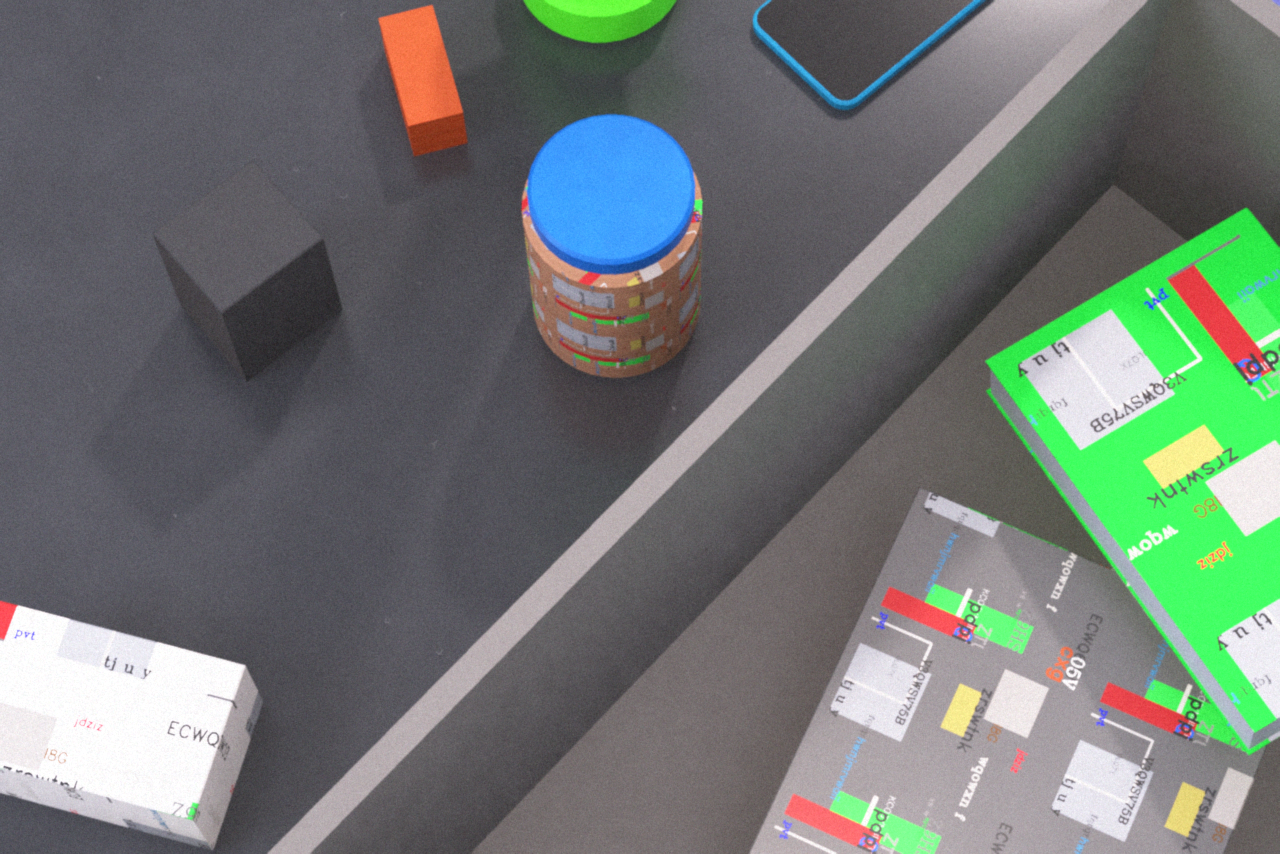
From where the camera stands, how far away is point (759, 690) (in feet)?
4.455

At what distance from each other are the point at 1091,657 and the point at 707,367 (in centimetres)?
25.6

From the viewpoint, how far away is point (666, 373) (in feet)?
4.678

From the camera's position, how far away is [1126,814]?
127.7cm

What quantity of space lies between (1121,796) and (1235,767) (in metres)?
0.055

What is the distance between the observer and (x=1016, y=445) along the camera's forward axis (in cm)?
140.5

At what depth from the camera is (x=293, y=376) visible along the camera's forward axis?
1.428 meters

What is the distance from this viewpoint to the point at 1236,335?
1.308 meters

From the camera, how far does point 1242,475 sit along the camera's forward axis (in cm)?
127.9

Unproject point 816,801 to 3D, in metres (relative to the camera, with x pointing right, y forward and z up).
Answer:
(0.082, 1.281, -0.173)

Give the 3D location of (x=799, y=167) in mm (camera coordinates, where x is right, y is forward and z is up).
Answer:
(85, 1470, 138)

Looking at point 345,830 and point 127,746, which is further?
point 127,746

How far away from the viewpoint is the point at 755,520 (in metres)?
1.331

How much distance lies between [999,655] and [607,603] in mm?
208

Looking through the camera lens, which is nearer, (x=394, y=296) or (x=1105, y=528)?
(x=1105, y=528)

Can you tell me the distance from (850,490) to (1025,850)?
21.7cm

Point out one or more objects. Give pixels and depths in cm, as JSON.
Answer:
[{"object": "block", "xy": [423, 80], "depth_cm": 145.4}]

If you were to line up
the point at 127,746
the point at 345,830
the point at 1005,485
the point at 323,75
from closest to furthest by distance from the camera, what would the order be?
the point at 345,830, the point at 127,746, the point at 1005,485, the point at 323,75
